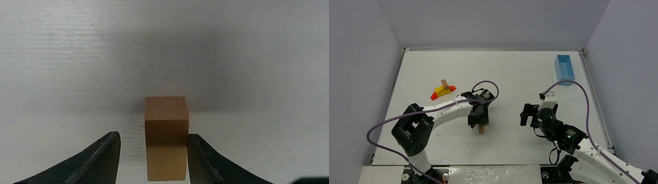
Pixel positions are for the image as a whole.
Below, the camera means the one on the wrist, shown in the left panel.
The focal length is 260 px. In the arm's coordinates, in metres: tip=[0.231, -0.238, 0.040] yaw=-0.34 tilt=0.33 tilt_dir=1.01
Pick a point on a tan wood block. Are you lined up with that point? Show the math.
Tan wood block: pixel (166, 137)
Spot straight below the gripper: (152, 138)
Gap right in the picture ≈ 0.007 m
Gap up in the picture ≈ 0.004 m
Picture right, in the arm's axes = (cos(yaw), sin(yaw)) = (cos(-0.34), sin(-0.34)) = (0.943, -0.333)
Picture up, in the arm's axes = (-sin(yaw), cos(yaw)) = (0.333, 0.943)
Move = gap right × picture right + gap up × picture up = 0.007 × (0.943, -0.333) + 0.004 × (0.333, 0.943) = (0.008, 0.001) m
New position = tip + move = (0.231, -0.238) + (0.008, 0.001) = (0.239, -0.237) m
Length of the move = √(0.008² + 0.001²) = 0.008 m
Lined up (within 0.02 m)? 0.008 < 0.02, so yes
